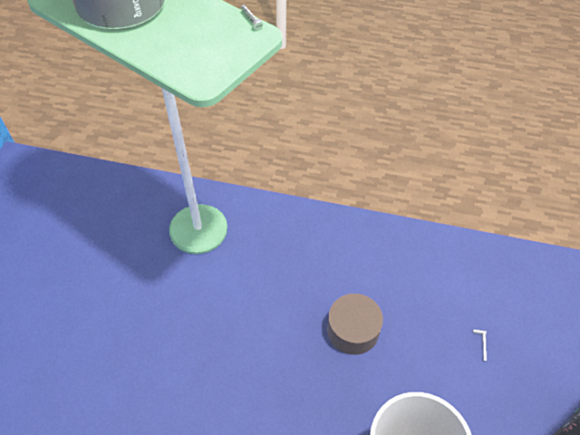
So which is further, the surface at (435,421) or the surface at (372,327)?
surface at (372,327)
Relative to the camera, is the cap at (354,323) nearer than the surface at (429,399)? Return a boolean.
False
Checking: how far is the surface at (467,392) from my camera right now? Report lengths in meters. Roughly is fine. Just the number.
0.57
